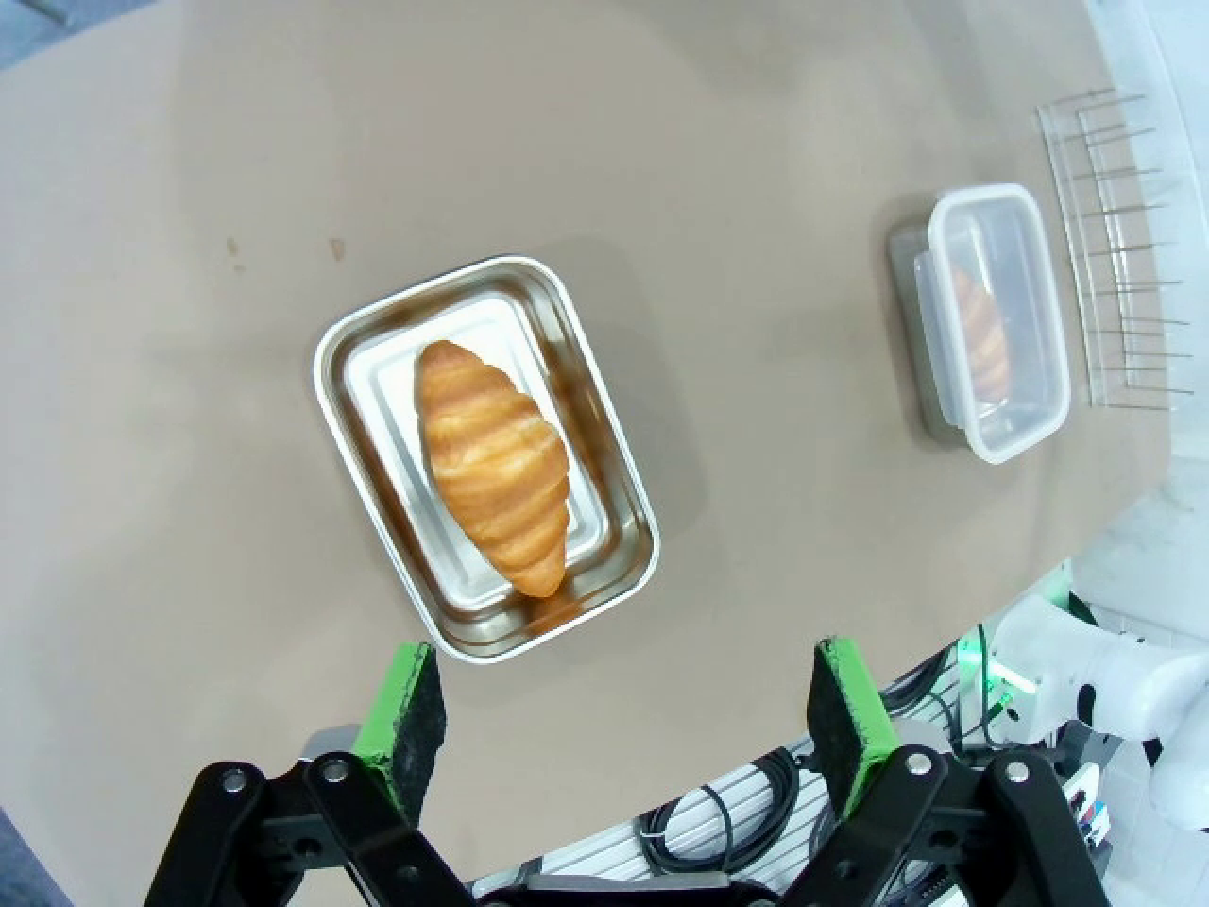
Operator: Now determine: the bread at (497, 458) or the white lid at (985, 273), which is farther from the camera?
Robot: white lid
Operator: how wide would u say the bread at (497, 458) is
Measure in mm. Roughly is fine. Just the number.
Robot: 65
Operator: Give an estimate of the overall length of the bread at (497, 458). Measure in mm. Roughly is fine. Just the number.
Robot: 126
